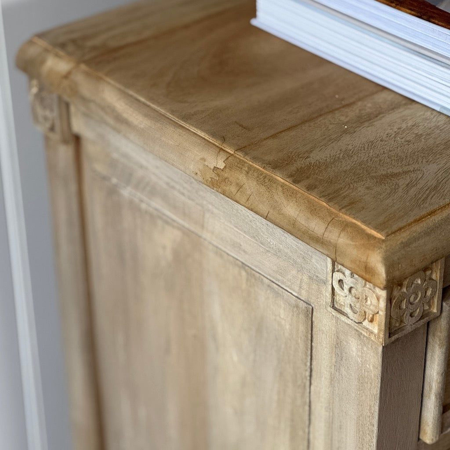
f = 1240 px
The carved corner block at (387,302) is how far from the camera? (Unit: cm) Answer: Its depth is about 76.7 cm.
